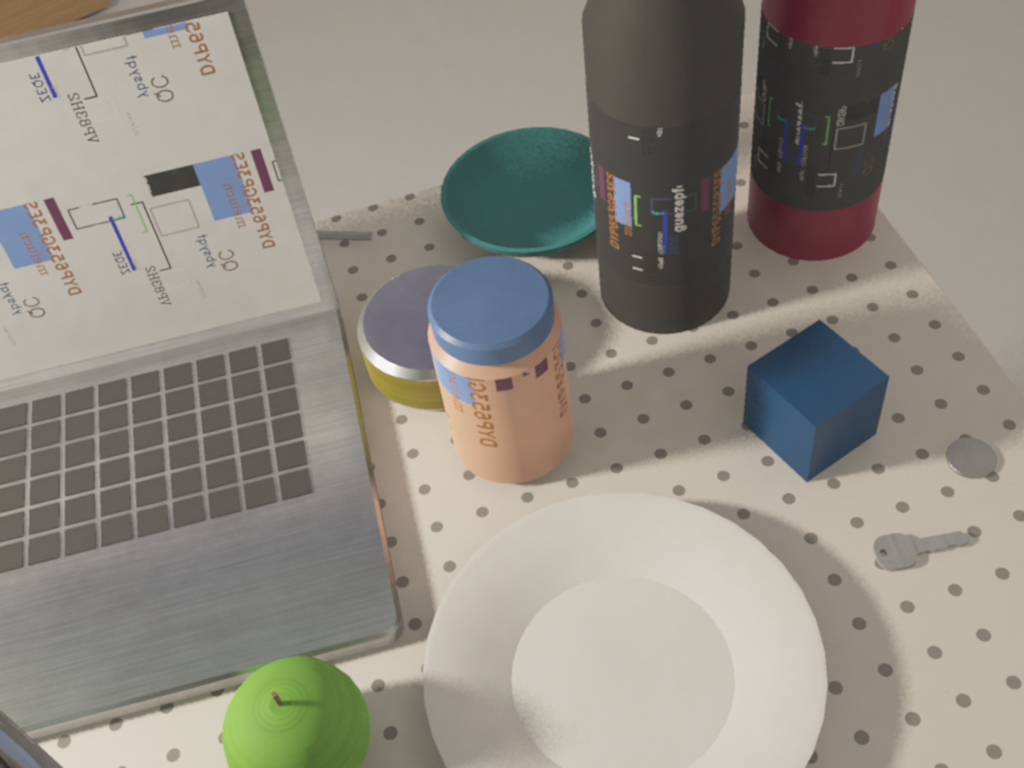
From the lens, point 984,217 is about 172.6 centimeters away.
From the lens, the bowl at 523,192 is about 75.7 centimeters away.
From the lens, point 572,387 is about 66.2 centimeters away.
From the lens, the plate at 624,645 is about 55.9 centimeters away.
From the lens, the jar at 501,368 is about 55.0 centimeters away.
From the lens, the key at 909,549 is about 57.5 centimeters away.
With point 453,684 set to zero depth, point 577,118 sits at 141.3 centimeters.
